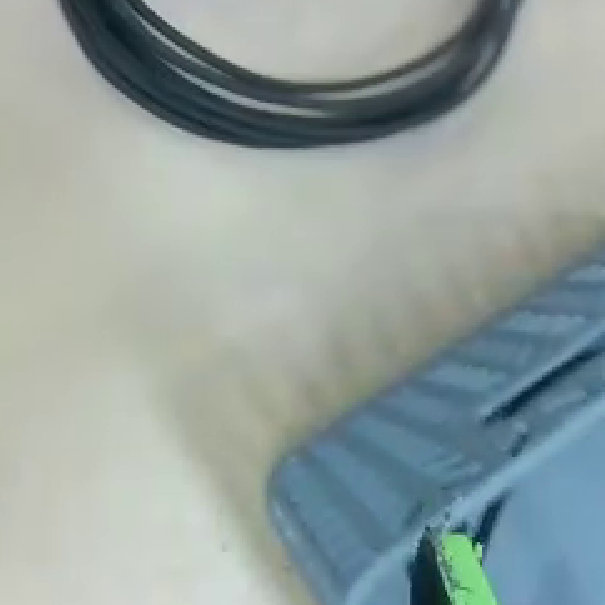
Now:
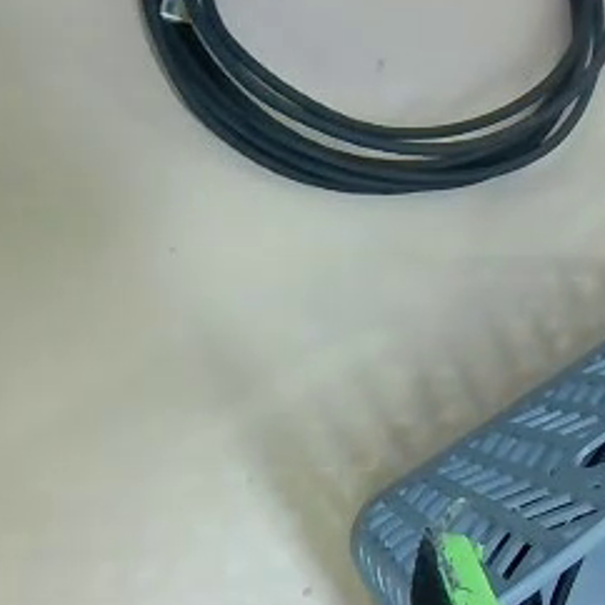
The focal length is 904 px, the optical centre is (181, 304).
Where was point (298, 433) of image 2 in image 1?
[208, 389]
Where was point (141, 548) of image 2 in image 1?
[54, 505]
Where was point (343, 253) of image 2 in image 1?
[251, 209]
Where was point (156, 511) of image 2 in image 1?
[67, 468]
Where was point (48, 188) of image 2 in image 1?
out of view
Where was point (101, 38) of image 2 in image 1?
out of view
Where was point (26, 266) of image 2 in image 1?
out of view
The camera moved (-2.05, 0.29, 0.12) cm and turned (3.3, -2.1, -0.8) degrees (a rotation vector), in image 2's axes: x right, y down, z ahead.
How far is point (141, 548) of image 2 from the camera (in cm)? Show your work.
Match in image 1: (54, 505)
Lens distortion: too large to triangulate
Depth by eye ≈ 30.3 cm
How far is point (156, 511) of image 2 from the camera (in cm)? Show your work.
Match in image 1: (67, 468)
Lens distortion: small
With the camera's turn undone = (67, 468) rotated by (-3.3, 2.1, 0.8) degrees = (97, 520)
Disparity in x = 97 − 156 = -59 px
Pixels from centre = 97 − 181 = -84 px
Depth = (focal length × move right − pixels from centre × move ahead) / disparity = (904 × (-2.05) − (-84) × 0.12) / (-59) = (-1853.2 − (-10.08)) / (-59) = -1843.12 / (-59) = 31.2 cm
